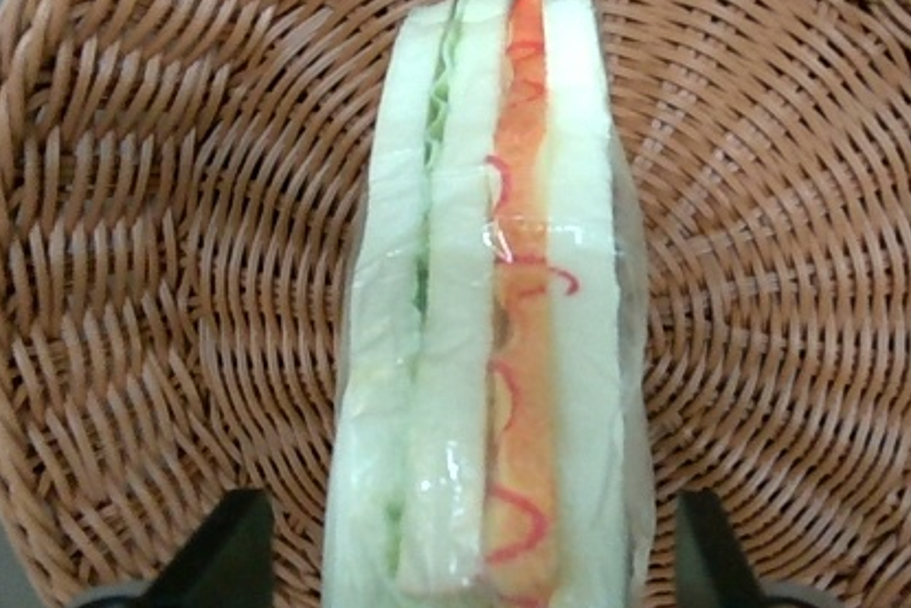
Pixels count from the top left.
Suppose a fan blew on the basket located at 887,214 from the side that faces away from the centre of the picture. Which way would it get pushed, right or left?
Options: right | left
-> left
Does the left side of the frame lie nearer to the basket located at 887,214 than the right side does?
Options: yes | no
-> no
